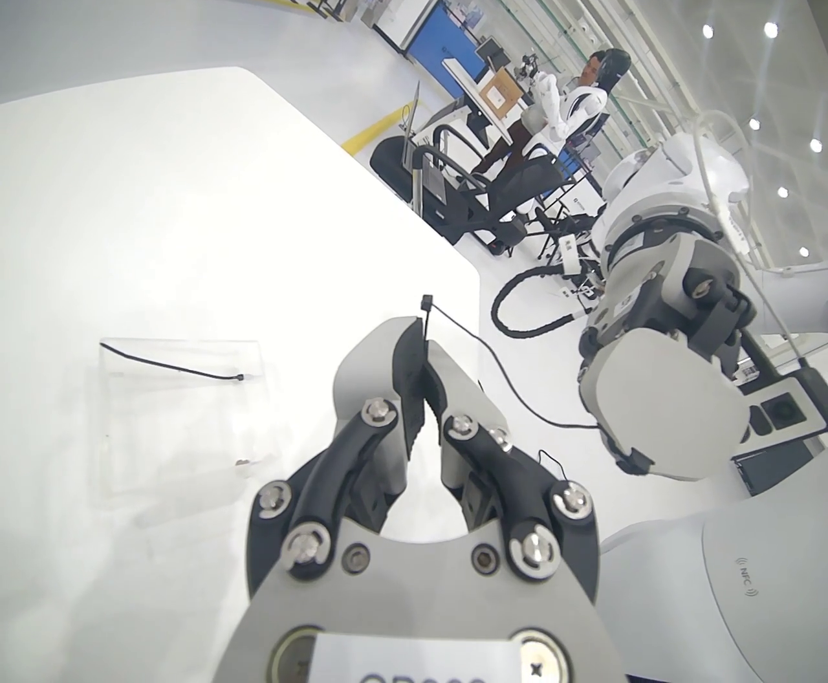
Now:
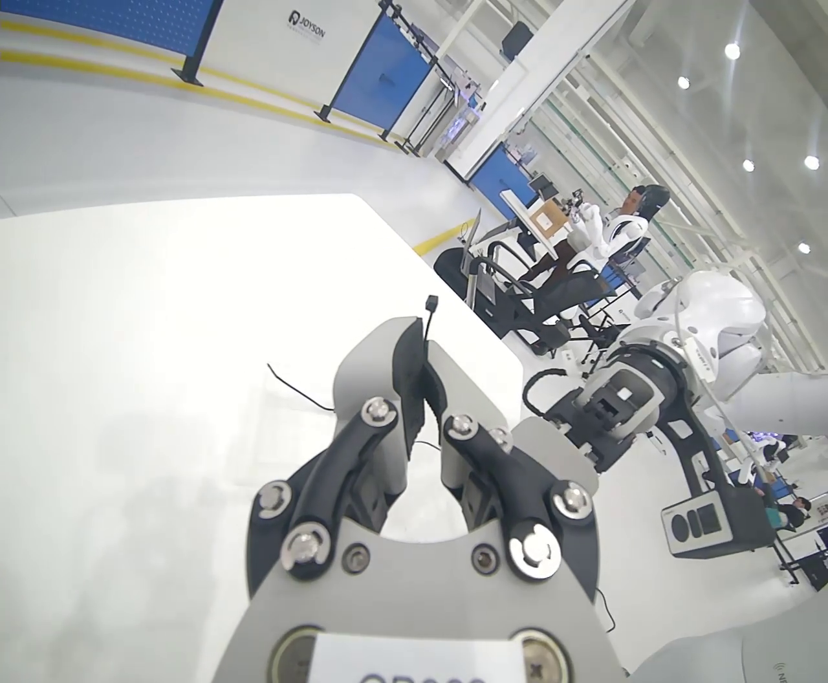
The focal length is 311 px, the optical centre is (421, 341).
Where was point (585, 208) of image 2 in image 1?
[540, 79]
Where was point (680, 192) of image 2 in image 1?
[639, 61]
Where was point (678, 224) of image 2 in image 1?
[635, 98]
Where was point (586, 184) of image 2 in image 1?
[539, 50]
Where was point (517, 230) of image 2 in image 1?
[466, 110]
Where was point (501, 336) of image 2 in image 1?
[454, 241]
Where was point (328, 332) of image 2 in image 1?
[220, 270]
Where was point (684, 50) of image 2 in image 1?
out of view
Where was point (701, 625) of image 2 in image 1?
[645, 477]
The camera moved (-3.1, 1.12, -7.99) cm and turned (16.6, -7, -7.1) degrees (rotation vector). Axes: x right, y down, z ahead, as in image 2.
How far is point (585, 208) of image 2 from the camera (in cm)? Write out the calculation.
Match in image 1: (540, 79)
Lens distortion: too large to triangulate
Estimated depth: about 213.9 cm
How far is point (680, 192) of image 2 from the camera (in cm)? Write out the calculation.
Match in image 1: (639, 61)
Lens distortion: too large to triangulate
Estimated depth: about 471.0 cm
